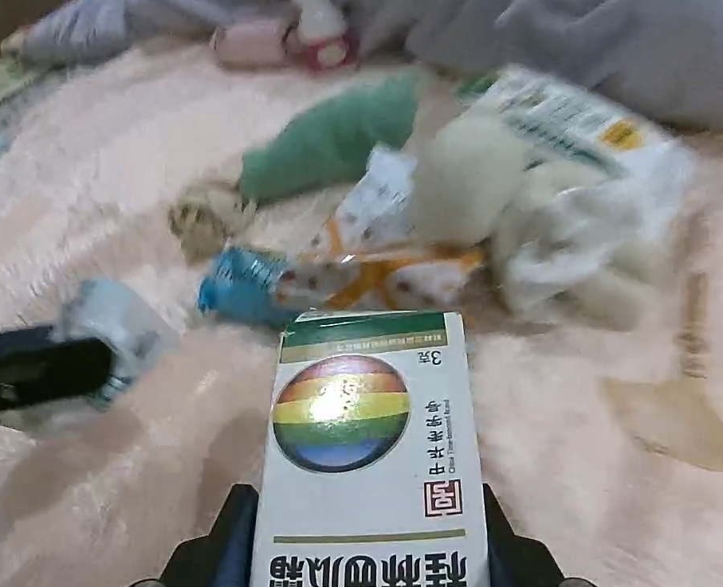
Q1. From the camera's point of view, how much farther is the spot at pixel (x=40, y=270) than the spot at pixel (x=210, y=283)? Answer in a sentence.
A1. Along the optical axis, the spot at pixel (x=40, y=270) lies beyond the spot at pixel (x=210, y=283) by 7.9 cm.

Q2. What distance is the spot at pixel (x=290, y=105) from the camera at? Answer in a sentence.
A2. The camera's distance to the spot at pixel (x=290, y=105) comes out to 43.6 cm.

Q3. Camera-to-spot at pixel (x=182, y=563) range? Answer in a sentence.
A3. The distance from the camera to the spot at pixel (x=182, y=563) is 7.7 cm.

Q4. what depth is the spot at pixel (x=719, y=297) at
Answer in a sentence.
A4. The z-distance from the camera to the spot at pixel (x=719, y=297) is 18.4 cm.

